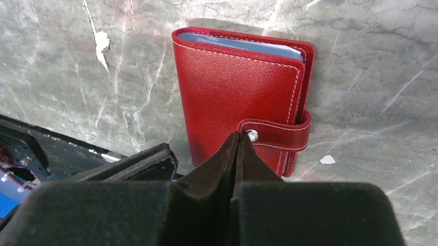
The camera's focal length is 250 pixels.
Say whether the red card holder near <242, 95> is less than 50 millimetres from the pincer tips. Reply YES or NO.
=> YES
